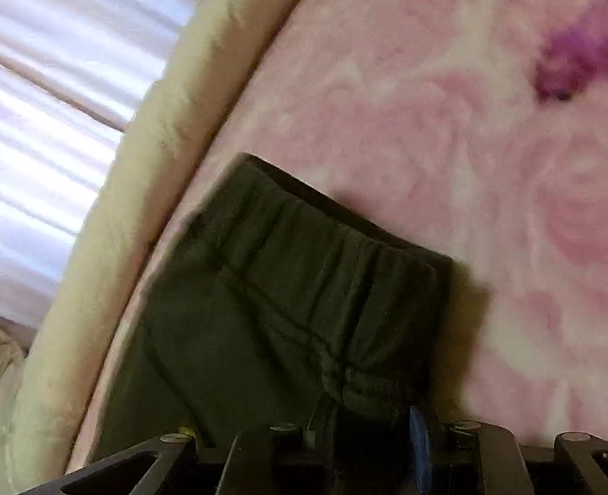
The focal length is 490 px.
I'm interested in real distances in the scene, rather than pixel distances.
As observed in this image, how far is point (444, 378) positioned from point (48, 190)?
2012 mm

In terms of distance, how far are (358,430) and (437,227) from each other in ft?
0.350

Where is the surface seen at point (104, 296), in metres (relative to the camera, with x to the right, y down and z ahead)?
(-0.321, 0.074, 0.740)

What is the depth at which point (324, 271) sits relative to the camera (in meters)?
0.176

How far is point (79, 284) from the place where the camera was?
29.88 inches

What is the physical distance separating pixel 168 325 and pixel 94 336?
0.606 meters

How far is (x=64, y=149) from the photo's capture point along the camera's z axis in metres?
1.795

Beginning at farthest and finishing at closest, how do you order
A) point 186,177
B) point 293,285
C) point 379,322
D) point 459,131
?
point 186,177 > point 459,131 > point 293,285 > point 379,322

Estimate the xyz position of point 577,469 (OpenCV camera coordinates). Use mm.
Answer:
(45, 37, 66)

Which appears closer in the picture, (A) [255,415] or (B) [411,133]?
(A) [255,415]

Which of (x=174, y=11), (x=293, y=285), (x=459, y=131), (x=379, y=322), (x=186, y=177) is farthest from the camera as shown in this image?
(x=174, y=11)

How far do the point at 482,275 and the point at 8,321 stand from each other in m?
2.224

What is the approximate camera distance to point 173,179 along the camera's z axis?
0.731m

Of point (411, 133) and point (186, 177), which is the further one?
point (186, 177)

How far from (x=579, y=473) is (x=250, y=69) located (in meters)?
0.759

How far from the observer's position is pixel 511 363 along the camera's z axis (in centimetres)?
14.8

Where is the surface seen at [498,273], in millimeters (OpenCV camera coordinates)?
(71, 9, 171)

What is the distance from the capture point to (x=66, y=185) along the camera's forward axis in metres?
1.835

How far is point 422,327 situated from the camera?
0.490 ft

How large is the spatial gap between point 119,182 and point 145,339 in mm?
589

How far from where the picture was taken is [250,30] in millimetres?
720

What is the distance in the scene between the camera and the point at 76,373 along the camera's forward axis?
2.456ft

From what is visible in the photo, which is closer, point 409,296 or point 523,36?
point 409,296
